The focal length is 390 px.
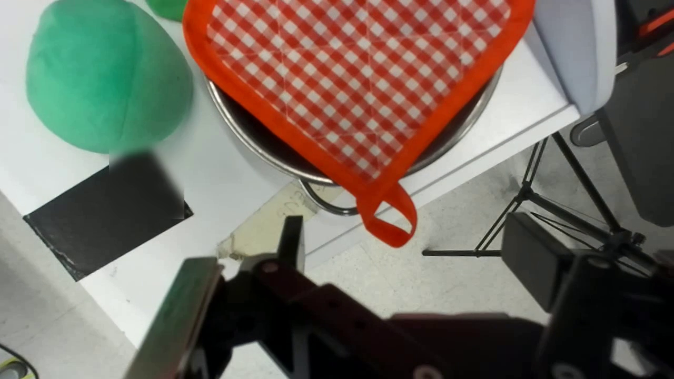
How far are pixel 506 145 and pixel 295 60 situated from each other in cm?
13.4

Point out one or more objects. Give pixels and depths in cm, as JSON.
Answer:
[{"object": "pot holder", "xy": [357, 69], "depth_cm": 15.5}, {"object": "green ball", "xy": [107, 78], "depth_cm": 15.2}]

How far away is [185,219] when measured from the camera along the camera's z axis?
0.755 ft

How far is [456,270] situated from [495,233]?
0.711ft

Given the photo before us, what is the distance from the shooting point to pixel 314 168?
0.169m

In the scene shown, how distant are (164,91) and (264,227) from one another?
96mm

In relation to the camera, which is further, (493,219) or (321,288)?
(493,219)

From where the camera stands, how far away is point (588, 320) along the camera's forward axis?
0.085 m

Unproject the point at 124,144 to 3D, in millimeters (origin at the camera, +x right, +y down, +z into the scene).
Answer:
(-94, -20, 172)

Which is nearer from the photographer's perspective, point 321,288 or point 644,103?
point 321,288

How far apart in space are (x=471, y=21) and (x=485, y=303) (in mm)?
1291

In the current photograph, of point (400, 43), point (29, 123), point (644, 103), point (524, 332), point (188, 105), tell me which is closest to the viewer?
point (524, 332)

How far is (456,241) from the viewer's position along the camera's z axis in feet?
3.997

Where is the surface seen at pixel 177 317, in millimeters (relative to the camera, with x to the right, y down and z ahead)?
(-38, 31, 94)

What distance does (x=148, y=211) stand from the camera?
0.228 metres

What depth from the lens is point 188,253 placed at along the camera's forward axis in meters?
0.236

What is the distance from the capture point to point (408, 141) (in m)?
0.157

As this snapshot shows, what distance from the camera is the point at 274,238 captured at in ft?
0.769
